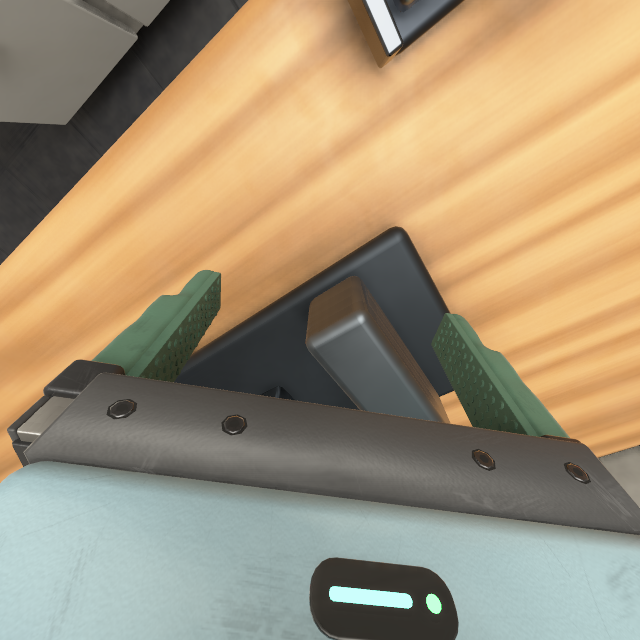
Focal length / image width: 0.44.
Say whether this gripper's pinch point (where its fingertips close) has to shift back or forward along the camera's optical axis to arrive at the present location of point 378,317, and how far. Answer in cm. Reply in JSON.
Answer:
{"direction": "forward", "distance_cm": 6.4}

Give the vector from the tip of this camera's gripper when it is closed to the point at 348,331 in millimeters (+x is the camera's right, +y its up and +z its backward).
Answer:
(12, -12, -41)

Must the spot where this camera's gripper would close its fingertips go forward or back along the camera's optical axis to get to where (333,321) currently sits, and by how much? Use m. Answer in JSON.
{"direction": "forward", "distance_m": 0.047}

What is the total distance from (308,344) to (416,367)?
110mm

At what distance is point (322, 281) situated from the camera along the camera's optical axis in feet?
0.827

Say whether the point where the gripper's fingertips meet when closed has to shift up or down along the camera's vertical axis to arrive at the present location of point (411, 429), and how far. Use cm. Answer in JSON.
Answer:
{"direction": "down", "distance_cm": 2.8}

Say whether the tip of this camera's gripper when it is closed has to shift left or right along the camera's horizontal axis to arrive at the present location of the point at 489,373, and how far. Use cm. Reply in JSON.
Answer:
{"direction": "right", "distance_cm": 5.7}

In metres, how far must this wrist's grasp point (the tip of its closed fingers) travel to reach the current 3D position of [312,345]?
0.055

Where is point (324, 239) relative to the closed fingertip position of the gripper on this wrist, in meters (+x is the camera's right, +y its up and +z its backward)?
(-0.002, 0.063, -0.102)

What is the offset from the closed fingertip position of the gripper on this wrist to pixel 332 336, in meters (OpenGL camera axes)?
(0.002, -0.016, -0.044)

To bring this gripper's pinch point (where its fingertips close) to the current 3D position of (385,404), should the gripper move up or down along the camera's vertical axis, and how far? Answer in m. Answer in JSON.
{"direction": "down", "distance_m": 0.068}

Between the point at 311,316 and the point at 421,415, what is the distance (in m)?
0.113

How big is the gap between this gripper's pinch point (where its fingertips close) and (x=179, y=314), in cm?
7.2

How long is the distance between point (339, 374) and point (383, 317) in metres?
0.060

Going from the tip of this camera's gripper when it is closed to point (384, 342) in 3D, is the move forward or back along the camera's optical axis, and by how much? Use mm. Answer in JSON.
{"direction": "forward", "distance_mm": 48}

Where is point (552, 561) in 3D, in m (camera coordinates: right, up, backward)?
(0.036, -0.037, -0.047)

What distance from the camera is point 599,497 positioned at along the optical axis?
0.059 meters

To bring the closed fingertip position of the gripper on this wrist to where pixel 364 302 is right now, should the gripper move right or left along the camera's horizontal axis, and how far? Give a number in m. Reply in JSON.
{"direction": "right", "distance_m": 0.024}

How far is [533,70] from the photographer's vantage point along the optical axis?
19.5cm

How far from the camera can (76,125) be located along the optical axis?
94.4 centimetres
